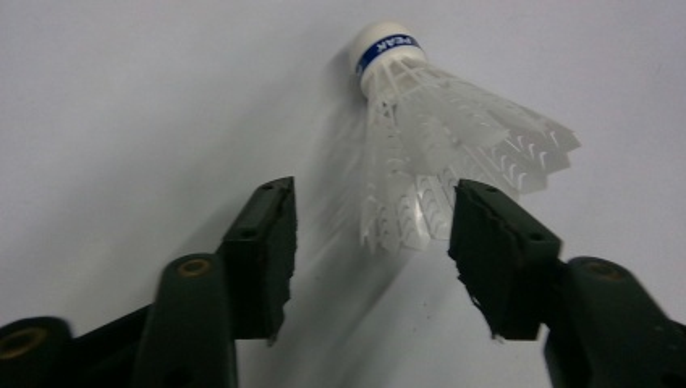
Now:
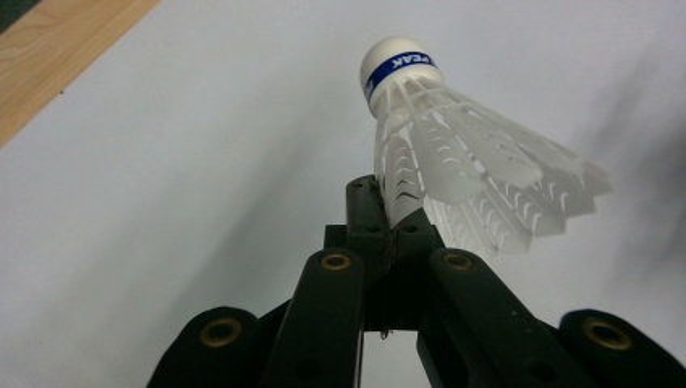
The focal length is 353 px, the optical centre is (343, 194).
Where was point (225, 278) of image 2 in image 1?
out of view
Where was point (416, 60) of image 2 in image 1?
moved
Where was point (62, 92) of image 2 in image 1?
out of view
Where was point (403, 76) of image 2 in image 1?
moved
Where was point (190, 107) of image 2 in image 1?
[95, 114]
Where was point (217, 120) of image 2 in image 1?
[149, 143]
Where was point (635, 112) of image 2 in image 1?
out of view
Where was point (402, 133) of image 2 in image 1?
moved
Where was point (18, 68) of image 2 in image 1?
out of view
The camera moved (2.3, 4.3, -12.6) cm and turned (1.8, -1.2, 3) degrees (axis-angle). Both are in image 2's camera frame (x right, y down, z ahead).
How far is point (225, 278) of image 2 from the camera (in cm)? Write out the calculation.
In image 1: out of view, so can't triangulate
Estimated depth ≈ 22.6 cm
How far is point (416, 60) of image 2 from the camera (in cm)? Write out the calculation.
In image 1: it moved, so can't triangulate
Estimated depth ≈ 10.9 cm
